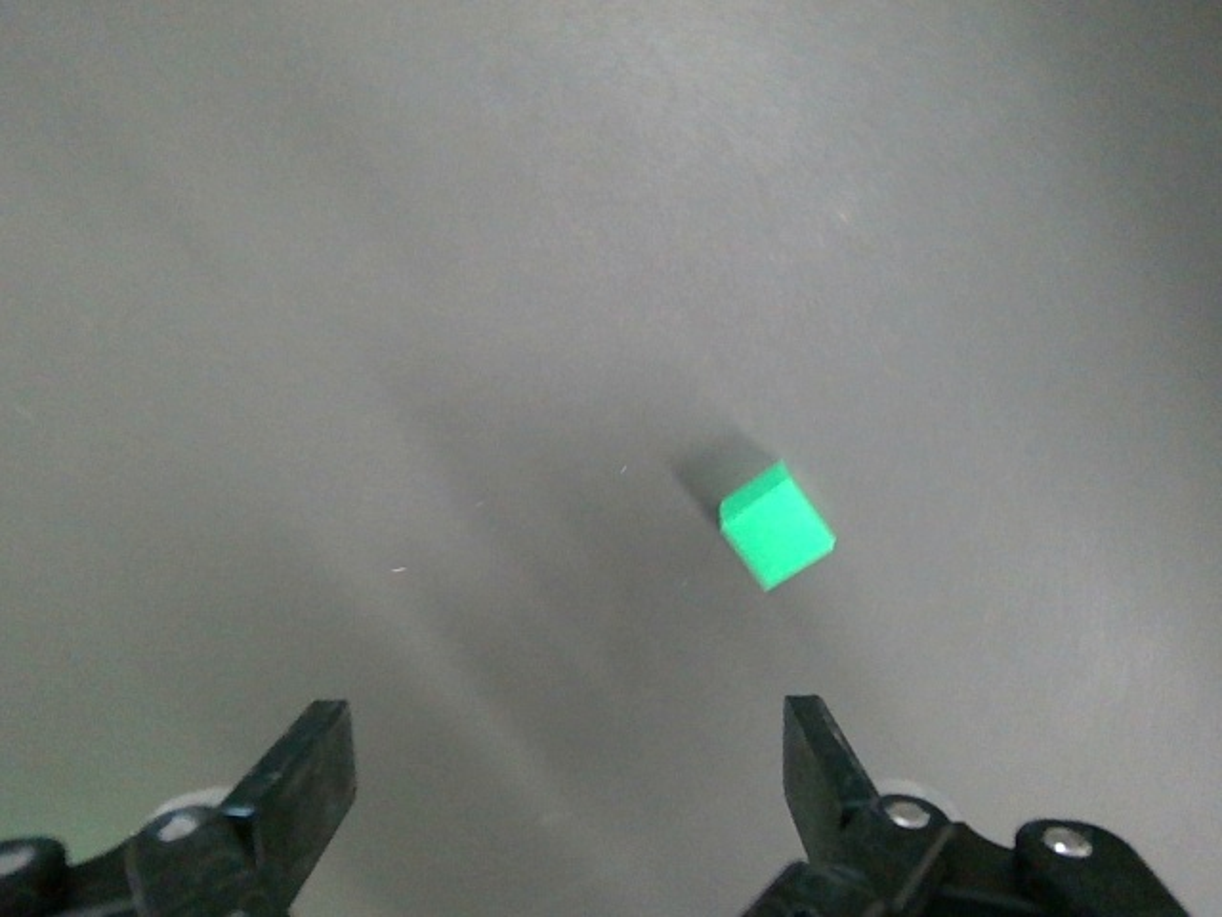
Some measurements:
Q: Determine the physical width of the green cube at (778,533). [centimetres] Just the number.
A: 3.6
Q: How far does the camera sit from the green cube at (778,533)? [centimetres] Just the number.
A: 31.1
